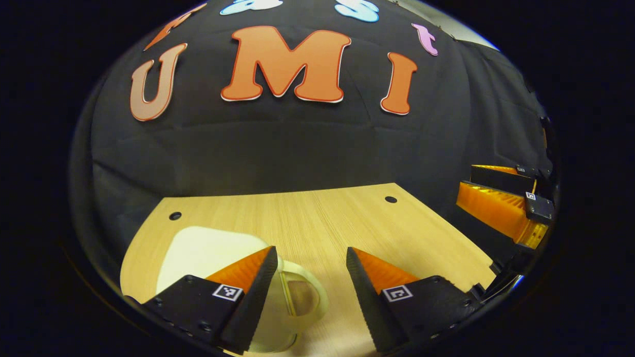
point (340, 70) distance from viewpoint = 41.4 cm
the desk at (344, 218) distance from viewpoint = 53.5 cm
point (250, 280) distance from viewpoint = 8.0 cm
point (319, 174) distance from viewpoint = 63.1 cm
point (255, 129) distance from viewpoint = 45.5 cm
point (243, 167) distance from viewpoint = 52.6 cm
